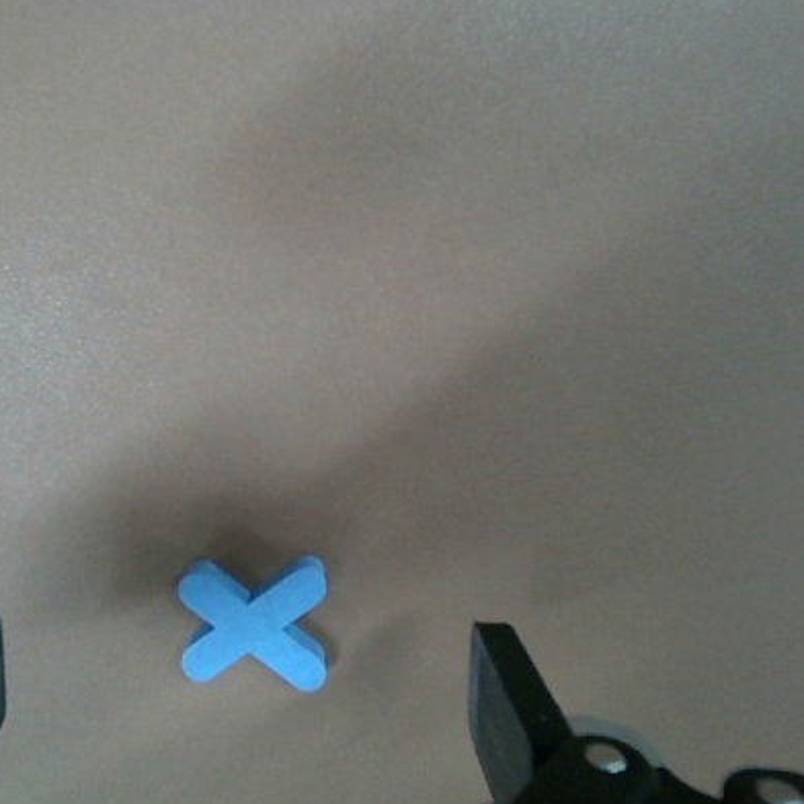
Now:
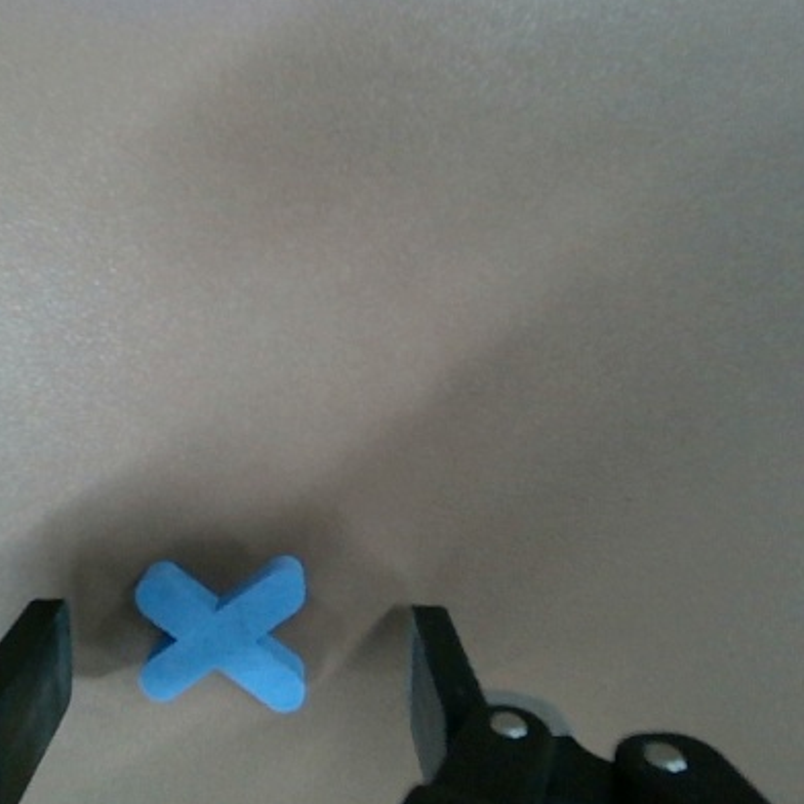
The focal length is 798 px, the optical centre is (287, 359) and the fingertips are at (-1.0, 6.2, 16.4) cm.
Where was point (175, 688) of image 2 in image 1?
[212, 669]
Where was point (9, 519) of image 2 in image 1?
[69, 524]
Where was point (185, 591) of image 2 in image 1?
[222, 587]
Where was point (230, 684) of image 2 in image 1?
[260, 666]
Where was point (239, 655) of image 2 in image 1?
[268, 641]
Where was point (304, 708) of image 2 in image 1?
[325, 688]
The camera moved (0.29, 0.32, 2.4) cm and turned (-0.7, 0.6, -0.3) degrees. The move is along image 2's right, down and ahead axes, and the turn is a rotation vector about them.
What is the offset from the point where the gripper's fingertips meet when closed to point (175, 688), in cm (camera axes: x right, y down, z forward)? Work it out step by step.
Match in image 1: (212, 669)
Lens distortion: small
Without the rotation = (212, 669) rotated by (0.7, -0.6, 0.3) degrees = (202, 658)
Shift in y = 658 − 688 = -30 px
Pixels from centre = 658 − 359 = 299 px
Depth = (focal length × move down − pixels from centre × move ahead) ÷ shift = (798 × 0.32 − 299 × 2.4) ÷ (-30) = (255.36 − 717.6) ÷ (-30) = -462.24 ÷ (-30) = 15.4 cm
Right of the camera = (x − centre x) × depth ÷ focal length = (175 − 287) × 15.4 ÷ 798 = -2.2 cm
Down from the camera = (y − centre y) × depth ÷ focal length = (688 − 359) × 15.4 ÷ 798 = 6.3 cm
Offset = (right, down, depth) − fingertips = (-2.2, 6.3, 15.4) − (-1.0, 6.2, 16.4) = (-1.2, 0.1, -1.0) cm
Is that point where the fingertips would close? yes
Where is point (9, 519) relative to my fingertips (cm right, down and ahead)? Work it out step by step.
Match in image 1: (69, 524)
Lens distortion: small
Without the rotation = (69, 524) rotated by (0.7, -0.6, 0.3) degrees = (60, 513)
Shift in x = 60 − 9 = 51 px
Pixels from centre = 60 − 287 = -227 px
Depth = (focal length × move right − pixels from centre × move ahead) ÷ shift = (798 × 0.29 − (-227) × 2.4) ÷ 51 = (231.42 − (-544.8)) ÷ 51 = 776.22 ÷ 51 = 15.2 cm
Right of the camera = (x − centre x) × depth ÷ focal length = (9 − 287) × 15.2 ÷ 798 = -5.3 cm
Down from the camera = (y − centre y) × depth ÷ focal length = (519 − 359) × 15.2 ÷ 798 = 3.0 cm
Offset = (right, down, depth) − fingertips = (-5.3, 3.0, 15.2) − (-1.0, 6.2, 16.4) = (-4.3, -3.2, -1.2) cm
Is that point where the fingertips would close? no
